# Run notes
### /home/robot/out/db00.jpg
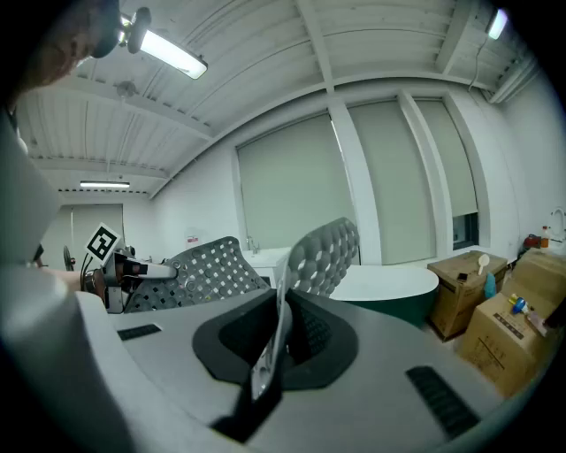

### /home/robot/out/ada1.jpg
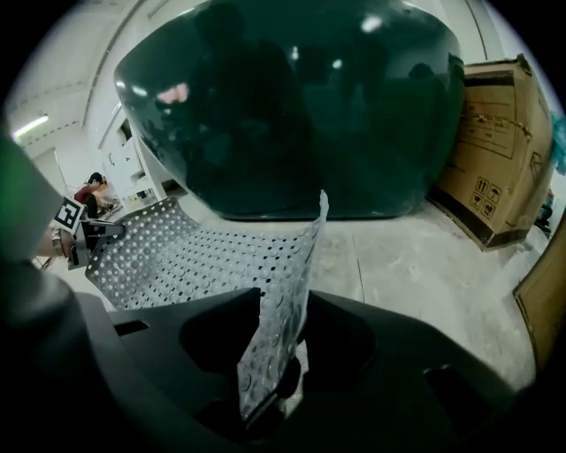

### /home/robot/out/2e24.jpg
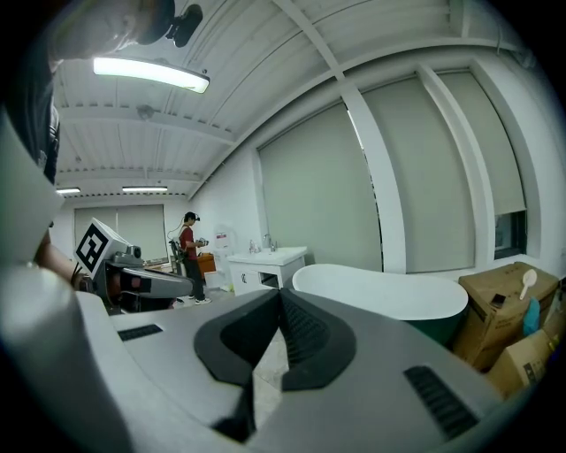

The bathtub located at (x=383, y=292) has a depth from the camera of 96 centimeters.
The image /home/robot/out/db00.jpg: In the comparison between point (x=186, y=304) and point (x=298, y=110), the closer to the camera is point (x=186, y=304).
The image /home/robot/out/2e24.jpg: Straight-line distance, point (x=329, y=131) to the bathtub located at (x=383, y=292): 187 centimeters.
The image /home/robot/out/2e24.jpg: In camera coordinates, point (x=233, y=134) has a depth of 209 centimeters.
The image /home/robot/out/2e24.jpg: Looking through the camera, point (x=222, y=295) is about 225 centimeters away.
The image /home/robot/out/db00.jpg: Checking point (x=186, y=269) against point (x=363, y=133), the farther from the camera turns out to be point (x=363, y=133).
